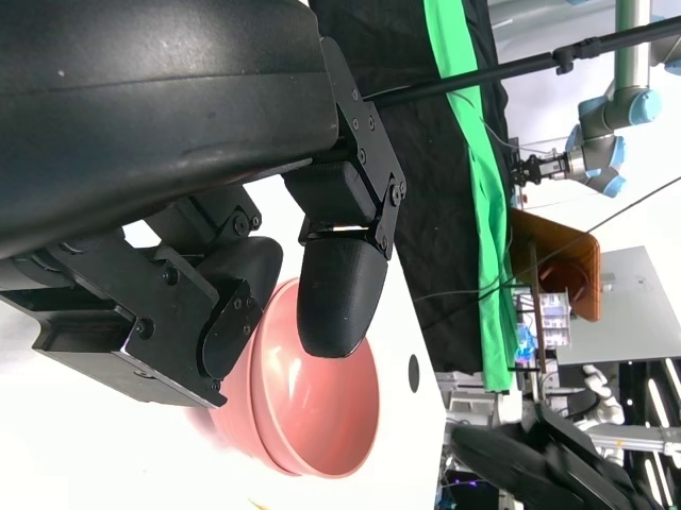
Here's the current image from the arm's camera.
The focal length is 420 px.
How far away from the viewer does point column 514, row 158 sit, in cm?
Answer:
132.3 cm
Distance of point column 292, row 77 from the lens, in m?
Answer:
0.082 m
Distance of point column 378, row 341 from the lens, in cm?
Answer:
53.9 cm
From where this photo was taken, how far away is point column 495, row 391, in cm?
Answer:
115.5 cm
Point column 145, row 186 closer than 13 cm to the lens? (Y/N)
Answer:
Y
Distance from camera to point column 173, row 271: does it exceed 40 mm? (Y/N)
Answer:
Y
